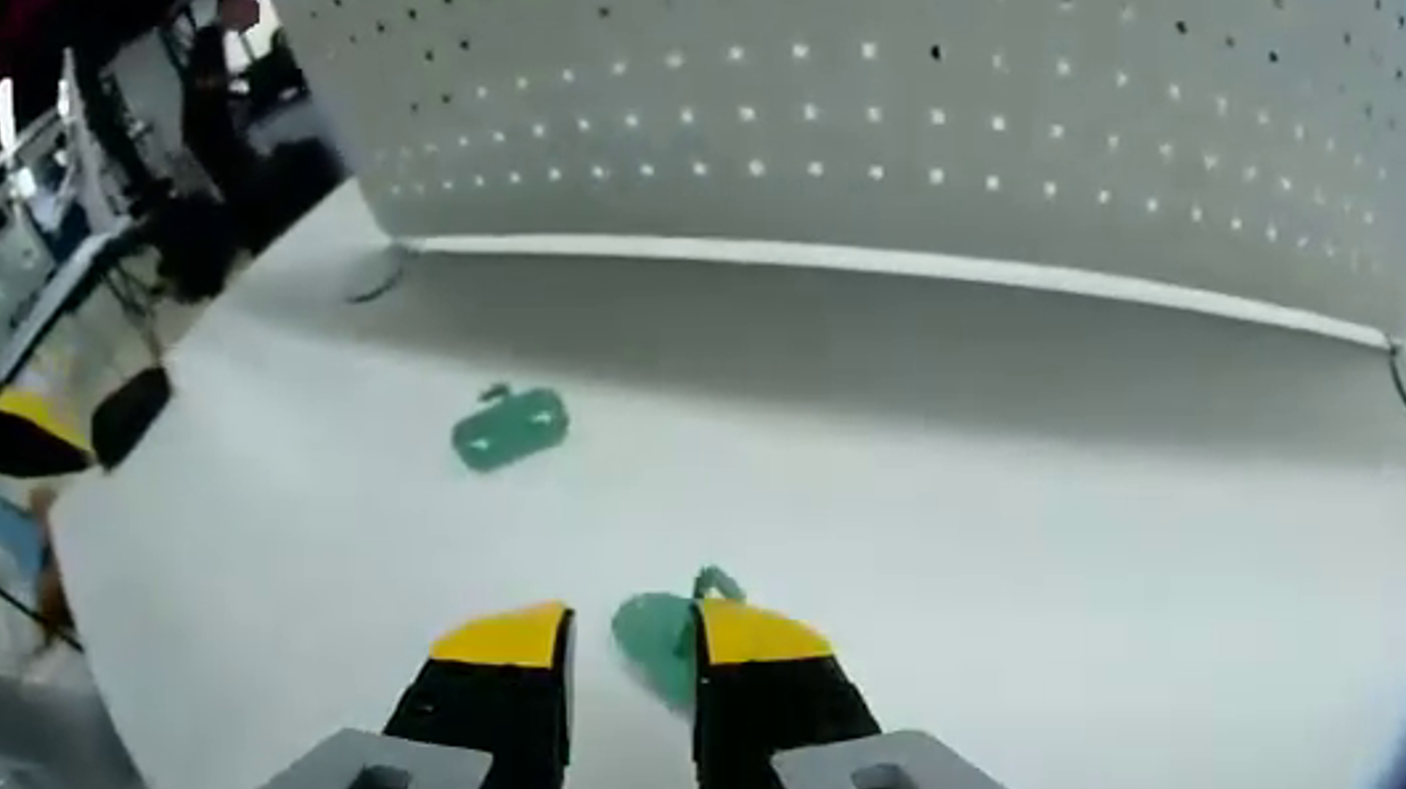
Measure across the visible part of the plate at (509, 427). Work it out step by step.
Actual span ≈ 4.5 cm
Opposite edges: (453, 446), (563, 400)
Span in the image = sqrt((563 - 453)^2 + (446 - 400)^2) = 119 px
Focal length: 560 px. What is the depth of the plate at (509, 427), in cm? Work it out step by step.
Depth = focal length * actual span / span in the image = 560 * 4.5 / 119 = 21.2 cm
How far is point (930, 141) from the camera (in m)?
0.186
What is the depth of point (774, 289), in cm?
24.5
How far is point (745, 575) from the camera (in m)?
0.155
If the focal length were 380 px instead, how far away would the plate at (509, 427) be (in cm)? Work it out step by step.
Depth = focal length * actual span / span in the image = 380 * 4.5 / 119 = 14.4 cm
